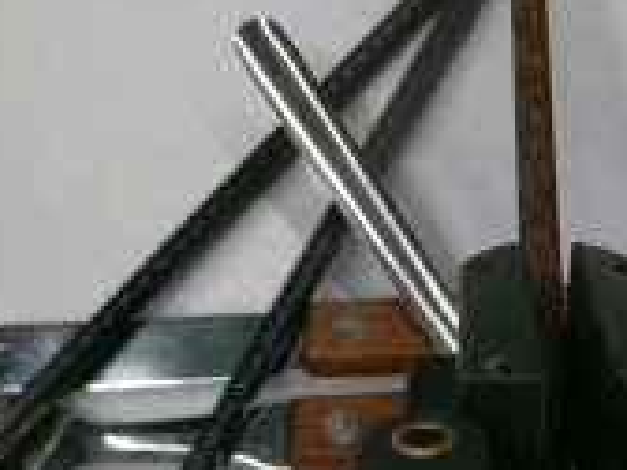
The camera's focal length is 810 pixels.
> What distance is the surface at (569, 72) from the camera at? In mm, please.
172 mm from the camera.
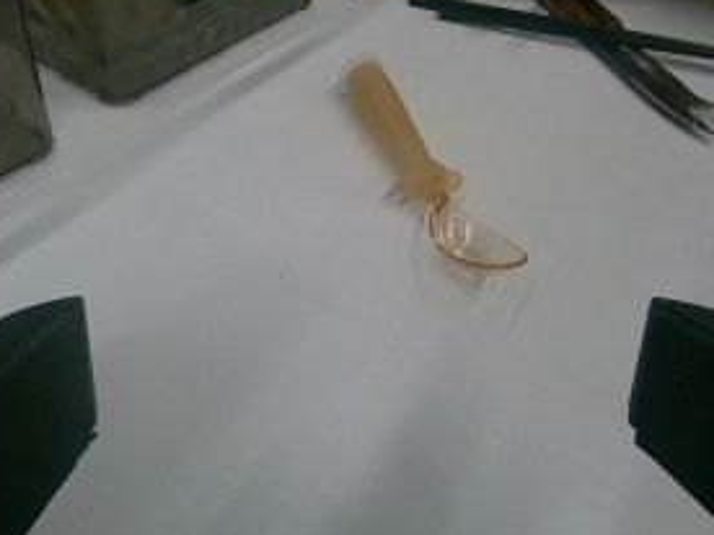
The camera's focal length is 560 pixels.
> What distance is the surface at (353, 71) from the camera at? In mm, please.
255 mm from the camera.
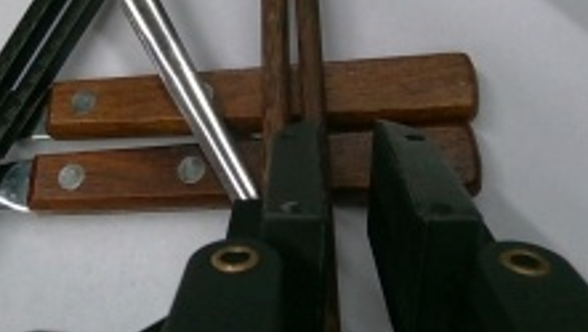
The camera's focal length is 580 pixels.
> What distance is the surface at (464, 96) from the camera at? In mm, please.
124 mm from the camera.
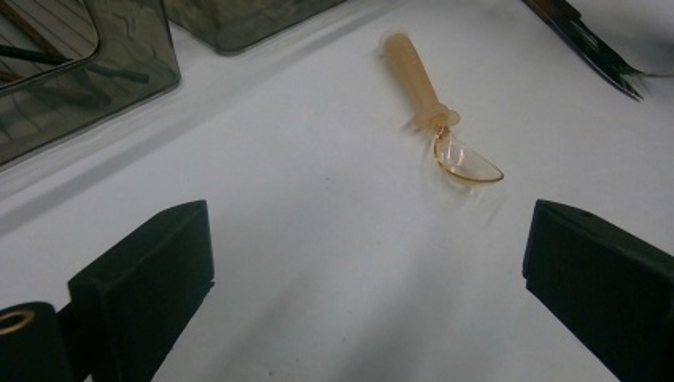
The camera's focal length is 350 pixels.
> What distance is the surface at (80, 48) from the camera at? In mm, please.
194 mm from the camera.
